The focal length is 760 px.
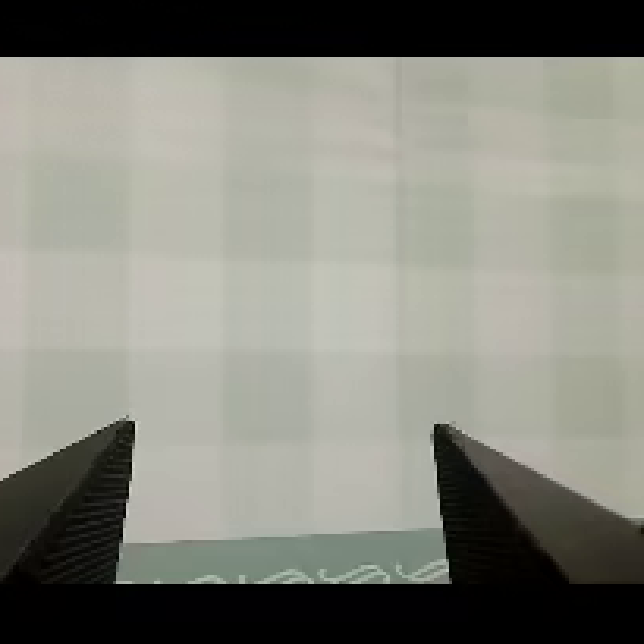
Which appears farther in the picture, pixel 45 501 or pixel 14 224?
pixel 14 224

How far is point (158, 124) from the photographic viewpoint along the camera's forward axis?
0.320 meters

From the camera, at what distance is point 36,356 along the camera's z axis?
29.7 cm

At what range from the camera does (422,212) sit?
35.3cm

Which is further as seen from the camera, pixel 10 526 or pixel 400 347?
pixel 400 347

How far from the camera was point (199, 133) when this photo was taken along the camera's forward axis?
0.325 meters

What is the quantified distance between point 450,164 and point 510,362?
9.8cm

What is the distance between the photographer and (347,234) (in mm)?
341

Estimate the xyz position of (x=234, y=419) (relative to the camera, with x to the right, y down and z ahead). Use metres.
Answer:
(-0.037, 0.041, 0.318)

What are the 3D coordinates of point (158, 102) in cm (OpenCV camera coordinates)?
(-7.0, -9.4, 32.1)

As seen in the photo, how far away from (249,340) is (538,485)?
23.3 centimetres

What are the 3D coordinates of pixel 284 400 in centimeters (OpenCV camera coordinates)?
(-1.6, 3.4, 32.5)

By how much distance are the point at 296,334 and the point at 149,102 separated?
4.63 inches

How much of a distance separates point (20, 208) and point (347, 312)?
144mm

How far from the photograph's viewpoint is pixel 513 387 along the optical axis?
359 millimetres

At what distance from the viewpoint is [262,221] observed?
0.330 metres

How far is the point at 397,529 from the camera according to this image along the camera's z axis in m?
0.335

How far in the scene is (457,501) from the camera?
0.112 metres

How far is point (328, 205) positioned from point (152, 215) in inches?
3.07

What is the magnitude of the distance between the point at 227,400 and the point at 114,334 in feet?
0.178

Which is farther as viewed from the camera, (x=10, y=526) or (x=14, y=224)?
(x=14, y=224)
